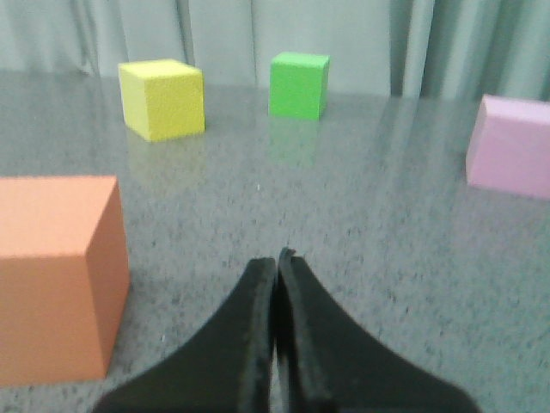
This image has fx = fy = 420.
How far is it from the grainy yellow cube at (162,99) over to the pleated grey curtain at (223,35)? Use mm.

Just about 236mm.

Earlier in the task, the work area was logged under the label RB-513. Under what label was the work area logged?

The work area was logged under the label RB-513.

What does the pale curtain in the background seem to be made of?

It seems to be made of fabric.

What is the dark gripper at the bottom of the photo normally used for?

Grasping and holding objects

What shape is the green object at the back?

It looks like a cube.

